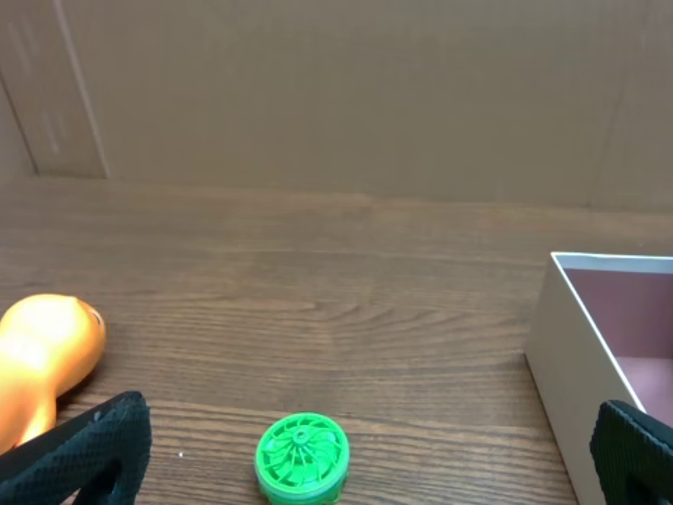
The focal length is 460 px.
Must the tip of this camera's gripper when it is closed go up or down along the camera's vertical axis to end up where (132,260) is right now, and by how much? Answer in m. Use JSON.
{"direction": "up", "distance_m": 0.026}

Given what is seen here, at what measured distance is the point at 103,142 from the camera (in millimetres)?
632

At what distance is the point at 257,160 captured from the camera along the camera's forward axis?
610 millimetres

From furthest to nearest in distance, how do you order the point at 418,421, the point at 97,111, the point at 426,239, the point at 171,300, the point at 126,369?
1. the point at 97,111
2. the point at 426,239
3. the point at 171,300
4. the point at 126,369
5. the point at 418,421

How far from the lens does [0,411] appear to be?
0.245 meters

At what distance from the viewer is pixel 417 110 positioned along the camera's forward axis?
0.544m

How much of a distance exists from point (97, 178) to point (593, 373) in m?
0.661

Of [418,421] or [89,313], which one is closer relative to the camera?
[418,421]

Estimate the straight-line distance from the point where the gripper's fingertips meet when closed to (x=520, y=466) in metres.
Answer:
0.216

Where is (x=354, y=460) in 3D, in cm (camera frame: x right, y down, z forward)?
(1.1, 12.3, 26.8)

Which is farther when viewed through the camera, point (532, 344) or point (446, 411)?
point (532, 344)

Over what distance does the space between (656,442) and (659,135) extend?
22.89 inches

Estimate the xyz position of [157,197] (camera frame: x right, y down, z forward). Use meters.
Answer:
(-0.229, -0.072, 0.609)

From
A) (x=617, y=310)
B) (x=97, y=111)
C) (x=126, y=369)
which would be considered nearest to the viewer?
(x=617, y=310)

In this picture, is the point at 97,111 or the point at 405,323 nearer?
the point at 405,323

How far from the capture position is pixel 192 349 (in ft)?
1.170

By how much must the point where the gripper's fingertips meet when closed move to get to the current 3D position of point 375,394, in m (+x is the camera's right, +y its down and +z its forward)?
(0.020, 0.064, 0.217)

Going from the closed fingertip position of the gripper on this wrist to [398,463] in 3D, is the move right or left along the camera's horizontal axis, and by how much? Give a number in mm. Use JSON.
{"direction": "right", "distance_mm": 30}

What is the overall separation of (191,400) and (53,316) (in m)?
0.101

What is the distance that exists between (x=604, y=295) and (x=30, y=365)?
0.371 m

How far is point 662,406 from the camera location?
29.2cm

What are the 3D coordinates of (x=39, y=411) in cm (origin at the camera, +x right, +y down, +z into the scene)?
(-16.5, 8.9, 26.7)

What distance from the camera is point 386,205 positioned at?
1.897 feet

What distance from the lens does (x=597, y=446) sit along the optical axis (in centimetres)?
9.0

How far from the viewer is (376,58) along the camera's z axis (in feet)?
1.711

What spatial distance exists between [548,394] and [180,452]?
0.235 metres

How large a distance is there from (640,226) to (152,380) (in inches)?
21.47
